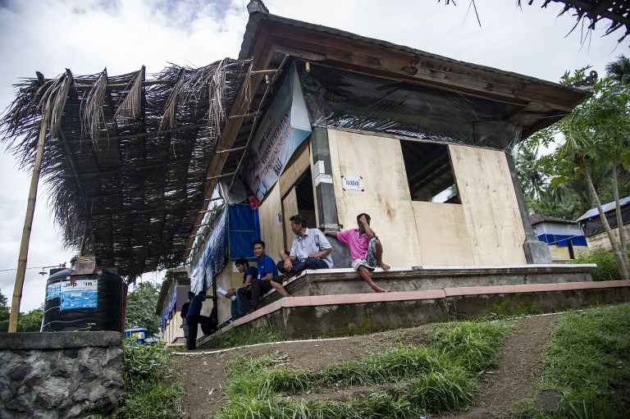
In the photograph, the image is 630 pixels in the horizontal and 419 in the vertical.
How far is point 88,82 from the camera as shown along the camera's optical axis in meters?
5.97

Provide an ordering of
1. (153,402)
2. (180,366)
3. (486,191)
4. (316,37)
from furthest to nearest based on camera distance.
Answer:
1. (486,191)
2. (316,37)
3. (180,366)
4. (153,402)

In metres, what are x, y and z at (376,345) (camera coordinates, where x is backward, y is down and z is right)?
(-4.44, 1.32, 0.60)

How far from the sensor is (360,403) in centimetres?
333

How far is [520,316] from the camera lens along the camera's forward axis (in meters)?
6.11

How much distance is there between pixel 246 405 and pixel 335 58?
5316 millimetres

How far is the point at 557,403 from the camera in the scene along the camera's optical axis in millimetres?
3309

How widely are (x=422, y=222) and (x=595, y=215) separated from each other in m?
20.7

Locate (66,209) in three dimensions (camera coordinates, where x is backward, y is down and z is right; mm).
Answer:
(-9133, 0, -4953)

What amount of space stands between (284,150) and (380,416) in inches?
209

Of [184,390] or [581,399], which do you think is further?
[184,390]

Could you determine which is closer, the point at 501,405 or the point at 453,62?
the point at 501,405

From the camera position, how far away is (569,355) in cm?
404

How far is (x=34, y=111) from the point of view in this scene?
5668 mm

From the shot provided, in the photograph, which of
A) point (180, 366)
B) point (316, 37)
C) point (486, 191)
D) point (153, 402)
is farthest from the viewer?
point (486, 191)

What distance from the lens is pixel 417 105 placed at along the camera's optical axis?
318 inches

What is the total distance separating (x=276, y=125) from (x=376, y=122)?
1815 mm

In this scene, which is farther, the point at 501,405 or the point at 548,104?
the point at 548,104

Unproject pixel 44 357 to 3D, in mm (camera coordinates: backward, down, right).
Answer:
(-3752, 1218, -2217)

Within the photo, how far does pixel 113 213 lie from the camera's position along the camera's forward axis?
9.88 meters

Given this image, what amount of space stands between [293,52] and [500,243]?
465cm

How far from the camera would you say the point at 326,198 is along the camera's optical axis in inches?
261

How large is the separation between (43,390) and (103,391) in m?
0.44
